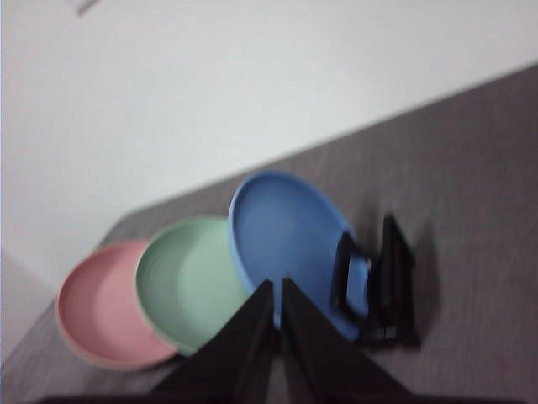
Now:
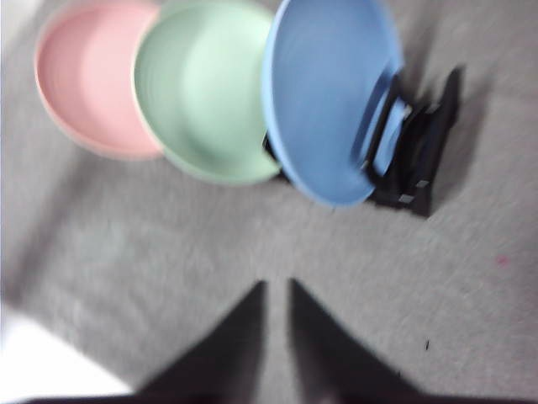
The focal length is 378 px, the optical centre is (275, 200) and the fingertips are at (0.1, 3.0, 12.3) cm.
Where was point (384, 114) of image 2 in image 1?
[343, 260]
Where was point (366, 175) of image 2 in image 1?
[346, 316]
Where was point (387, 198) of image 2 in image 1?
[374, 336]
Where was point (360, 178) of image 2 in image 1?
[341, 321]
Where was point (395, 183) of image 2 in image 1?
[374, 316]
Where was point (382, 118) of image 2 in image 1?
[343, 263]
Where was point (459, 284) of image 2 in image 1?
out of view
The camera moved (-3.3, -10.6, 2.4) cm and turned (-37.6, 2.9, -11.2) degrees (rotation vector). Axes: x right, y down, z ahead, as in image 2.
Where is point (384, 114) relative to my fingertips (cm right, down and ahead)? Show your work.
Same point in image 1: (343, 260)
Lens distortion: small
Without the rotation = (343, 260) rotated by (37.6, -2.9, 11.2) degrees = (342, 9)
Parallax in y = 9 - 114 = -105 px
Pixels from centre = 9 - 200 = -191 px
Depth = (focal length * move down - pixels from centre * move ahead) / parallax = (378 * (-10.6) - (-191) * 2.4) / (-105) = (-4006.8 - (-458.4)) / (-105) = -3548.4 / (-105) = 33.8 cm
Right of the camera = (x - centre x) * depth / focal length = (384 - 275) * 33.8 / 378 = 9.7 cm
Down from the camera = (y - centre y) * depth / focal length = (114 - 200) * 33.8 / 378 = -7.7 cm
From the fingertips = (right, down, depth) - fingertips = (9.7, -7.7, 33.8) - (0.1, 3.0, 12.3) = (9.6, -10.7, 21.5) cm
Between the fingers? no
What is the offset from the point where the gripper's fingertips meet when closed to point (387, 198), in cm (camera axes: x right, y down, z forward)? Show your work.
Same point in image 1: (374, 336)
Lens distortion: small
Without the rotation = (374, 336) rotated by (37.6, -2.9, 11.2) degrees = (348, 95)
Parallax in y = 95 - 198 = -103 px
Pixels from centre = 95 - 200 = -105 px
Depth = (focal length * move down - pixels from centre * move ahead) / parallax = (378 * (-10.6) - (-105) * 2.4) / (-103) = (-4006.8 - (-252)) / (-103) = -3754.8 / (-103) = 36.5 cm
Right of the camera = (x - centre x) * depth / focal length = (387 - 275) * 36.5 / 378 = 10.8 cm
Down from the camera = (y - centre y) * depth / focal length = (198 - 200) * 36.5 / 378 = -0.2 cm
From the fingertips = (right, down, depth) - fingertips = (10.8, -0.2, 36.5) - (0.1, 3.0, 12.3) = (10.7, -3.2, 24.2) cm
Between the fingers? no
